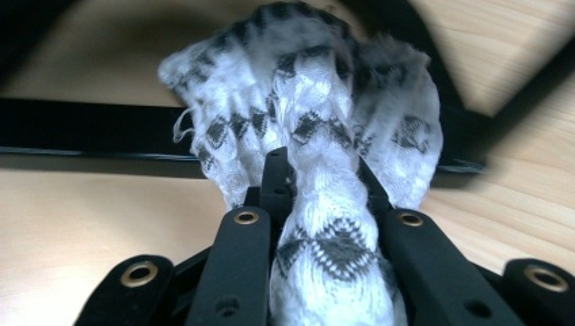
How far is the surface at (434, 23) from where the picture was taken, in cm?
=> 20.8 centimetres.
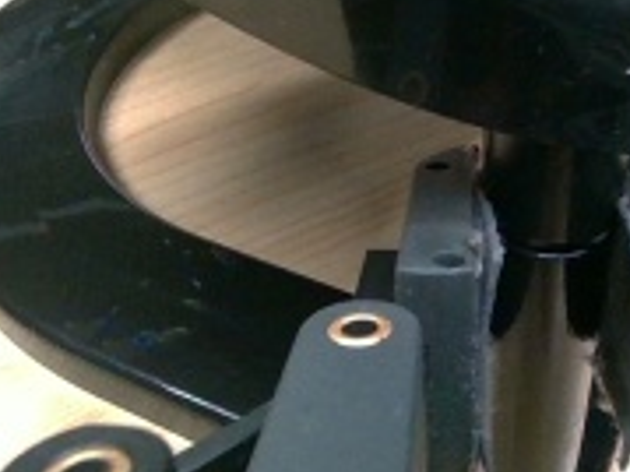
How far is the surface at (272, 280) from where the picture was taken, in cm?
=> 17.7 centimetres.
